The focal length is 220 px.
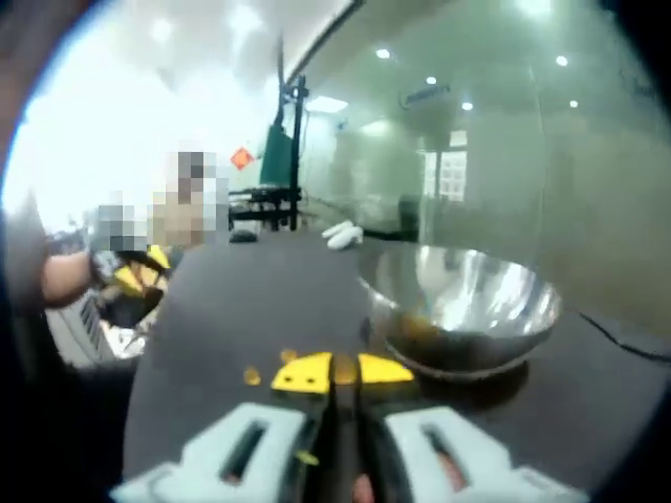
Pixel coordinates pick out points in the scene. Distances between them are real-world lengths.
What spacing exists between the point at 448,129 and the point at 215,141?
2.986 meters

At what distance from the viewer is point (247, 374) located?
16.5 cm

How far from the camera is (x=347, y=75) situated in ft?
3.210

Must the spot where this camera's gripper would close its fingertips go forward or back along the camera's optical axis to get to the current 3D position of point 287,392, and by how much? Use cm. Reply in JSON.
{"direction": "back", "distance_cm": 6.0}

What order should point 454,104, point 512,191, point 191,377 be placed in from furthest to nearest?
point 454,104 → point 512,191 → point 191,377

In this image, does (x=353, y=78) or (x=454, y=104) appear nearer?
(x=454, y=104)

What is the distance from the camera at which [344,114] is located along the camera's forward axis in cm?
106.8

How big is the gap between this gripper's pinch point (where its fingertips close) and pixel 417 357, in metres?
0.041

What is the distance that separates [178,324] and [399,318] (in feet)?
0.886

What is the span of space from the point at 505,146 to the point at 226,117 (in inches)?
124.17

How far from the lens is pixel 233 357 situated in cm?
18.3

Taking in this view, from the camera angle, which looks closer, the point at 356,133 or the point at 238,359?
the point at 238,359

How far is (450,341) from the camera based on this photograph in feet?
0.345

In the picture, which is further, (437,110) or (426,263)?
(437,110)

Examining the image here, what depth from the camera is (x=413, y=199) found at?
29.79 inches

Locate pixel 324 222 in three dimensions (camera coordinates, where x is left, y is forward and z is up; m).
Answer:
(0.132, 1.416, 0.199)

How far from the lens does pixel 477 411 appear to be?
123 millimetres

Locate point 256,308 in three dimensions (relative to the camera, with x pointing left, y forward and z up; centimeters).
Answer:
(12.2, 28.0, -7.6)

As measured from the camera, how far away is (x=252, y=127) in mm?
2440

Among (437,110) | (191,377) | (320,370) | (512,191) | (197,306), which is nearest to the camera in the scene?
(320,370)

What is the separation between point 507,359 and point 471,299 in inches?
5.21

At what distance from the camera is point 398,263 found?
0.249 metres

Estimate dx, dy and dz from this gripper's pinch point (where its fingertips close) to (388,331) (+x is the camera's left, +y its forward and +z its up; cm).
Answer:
(-1.9, 1.9, 0.0)

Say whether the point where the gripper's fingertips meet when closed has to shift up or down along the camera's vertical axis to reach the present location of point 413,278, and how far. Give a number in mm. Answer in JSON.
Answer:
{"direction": "up", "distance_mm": 26}

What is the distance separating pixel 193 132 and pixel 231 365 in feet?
10.938

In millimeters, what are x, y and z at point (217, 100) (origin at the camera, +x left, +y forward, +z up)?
(1740, 2082, 2096)

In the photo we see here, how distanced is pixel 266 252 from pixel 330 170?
89.5 centimetres
